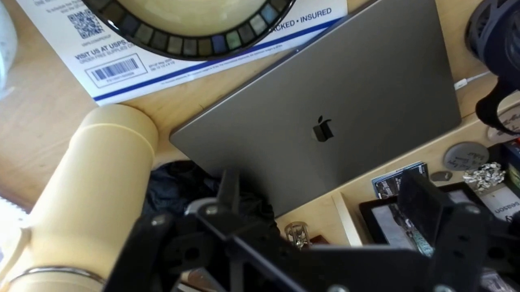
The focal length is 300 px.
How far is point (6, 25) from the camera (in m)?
0.28
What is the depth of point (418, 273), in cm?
8.5
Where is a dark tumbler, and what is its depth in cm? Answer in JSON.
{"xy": [499, 41], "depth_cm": 32.7}
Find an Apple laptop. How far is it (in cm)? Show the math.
Location: (333, 89)
Endpoints: (205, 169), (445, 48)
Apparent size = sqrt((445 - 205)**2 + (169 - 48)**2) = 269 px
True size ~ 34.8 cm
Depth = focal length * true size / apparent size = 300 * 34.8 / 269 = 38.8 cm
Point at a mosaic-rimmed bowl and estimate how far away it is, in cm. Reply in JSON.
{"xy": [190, 30], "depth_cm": 30.2}
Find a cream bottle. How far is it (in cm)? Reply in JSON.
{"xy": [106, 182], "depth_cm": 26.9}
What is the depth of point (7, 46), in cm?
27.8
